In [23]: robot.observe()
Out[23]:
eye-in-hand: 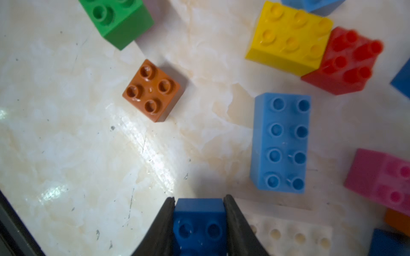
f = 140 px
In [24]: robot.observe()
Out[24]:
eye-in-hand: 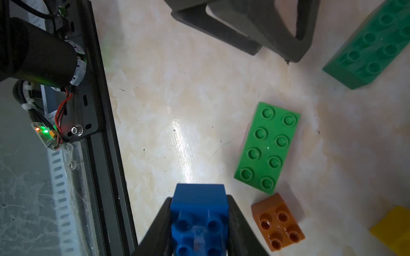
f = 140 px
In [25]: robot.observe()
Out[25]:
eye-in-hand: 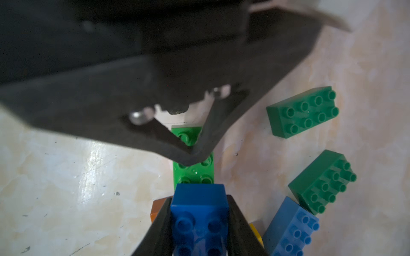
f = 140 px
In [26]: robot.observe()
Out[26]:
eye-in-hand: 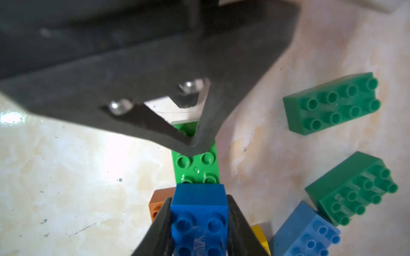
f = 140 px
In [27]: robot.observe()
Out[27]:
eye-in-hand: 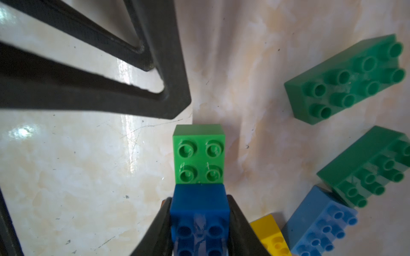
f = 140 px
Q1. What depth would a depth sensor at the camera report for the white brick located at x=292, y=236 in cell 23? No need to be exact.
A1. 99 millimeters

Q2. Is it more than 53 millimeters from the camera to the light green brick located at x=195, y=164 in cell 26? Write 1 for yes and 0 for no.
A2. 1

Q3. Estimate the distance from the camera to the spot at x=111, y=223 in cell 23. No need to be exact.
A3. 126 millimeters

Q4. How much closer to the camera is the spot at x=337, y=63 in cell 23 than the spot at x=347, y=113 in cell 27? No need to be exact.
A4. 26 millimeters

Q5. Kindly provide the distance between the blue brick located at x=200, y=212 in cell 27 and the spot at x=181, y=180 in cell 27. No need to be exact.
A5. 23 millimeters

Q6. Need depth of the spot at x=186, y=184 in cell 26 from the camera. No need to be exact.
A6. 96 millimeters

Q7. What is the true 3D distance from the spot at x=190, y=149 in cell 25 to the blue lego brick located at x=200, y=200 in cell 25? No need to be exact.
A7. 27 millimeters

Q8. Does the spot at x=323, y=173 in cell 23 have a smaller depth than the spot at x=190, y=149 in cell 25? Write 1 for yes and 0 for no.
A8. 0

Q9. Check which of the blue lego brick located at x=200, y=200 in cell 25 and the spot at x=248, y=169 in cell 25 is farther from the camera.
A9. The spot at x=248, y=169 in cell 25

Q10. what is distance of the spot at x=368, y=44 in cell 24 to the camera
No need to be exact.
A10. 119 millimeters

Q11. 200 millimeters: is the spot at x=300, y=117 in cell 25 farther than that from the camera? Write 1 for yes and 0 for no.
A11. 0

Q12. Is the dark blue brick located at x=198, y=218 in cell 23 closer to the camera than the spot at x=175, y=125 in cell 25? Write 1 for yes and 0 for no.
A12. 1

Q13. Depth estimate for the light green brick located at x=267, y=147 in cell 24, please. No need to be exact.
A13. 124 millimeters

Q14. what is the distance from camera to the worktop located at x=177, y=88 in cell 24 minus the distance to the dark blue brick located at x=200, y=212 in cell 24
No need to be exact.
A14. 104 millimeters

